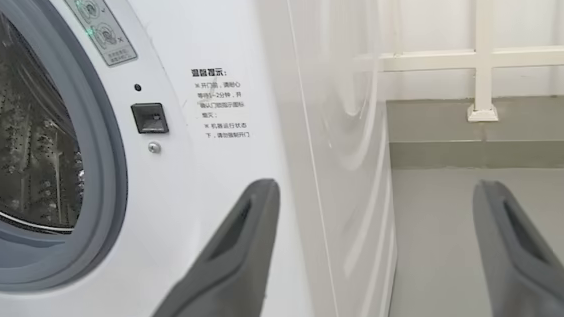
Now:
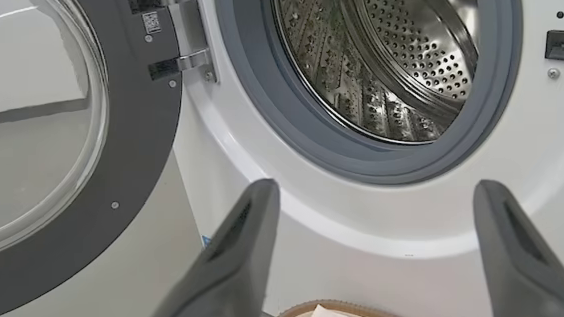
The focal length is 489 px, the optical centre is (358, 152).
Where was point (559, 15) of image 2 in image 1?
[137, 88]
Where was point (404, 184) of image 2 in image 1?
[63, 283]
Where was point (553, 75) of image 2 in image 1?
[154, 149]
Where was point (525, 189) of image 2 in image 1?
[179, 264]
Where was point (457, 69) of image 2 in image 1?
hidden
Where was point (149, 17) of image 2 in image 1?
out of view
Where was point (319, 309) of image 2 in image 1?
out of view
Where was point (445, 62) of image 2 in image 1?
hidden
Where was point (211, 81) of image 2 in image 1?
out of view
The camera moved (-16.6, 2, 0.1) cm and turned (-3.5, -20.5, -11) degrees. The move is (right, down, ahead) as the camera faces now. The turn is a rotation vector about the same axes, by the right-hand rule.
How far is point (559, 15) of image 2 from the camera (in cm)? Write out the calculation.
Same point in image 1: (137, 88)
Lens distortion: small
Without the rotation = (137, 88) rotated by (3.5, 20.5, 11) degrees = (340, 42)
Disparity in x = 340 - 559 = -219 px
Pixels from centre = 340 - 358 = -18 px
Depth = (focal length * move right - pixels from centre * move ahead) / disparity = (489 * (-16.6) - (-18) * 0.1) / (-219) = (-8117.4 - (-1.8)) / (-219) = -8115.6 / (-219) = 37.1 cm
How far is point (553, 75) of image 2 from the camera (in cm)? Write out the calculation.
Same point in image 1: (154, 149)
Lens distortion: small
Without the rotation = (154, 149) rotated by (3.5, 20.5, 11) degrees = (345, 100)
Disparity in x = 345 - 553 = -208 px
Pixels from centre = 345 - 358 = -13 px
Depth = (focal length * move right - pixels from centre * move ahead) / disparity = (489 * (-16.6) - (-13) * 0.1) / (-208) = (-8117.4 - (-1.3)) / (-208) = -8116.1 / (-208) = 39.0 cm
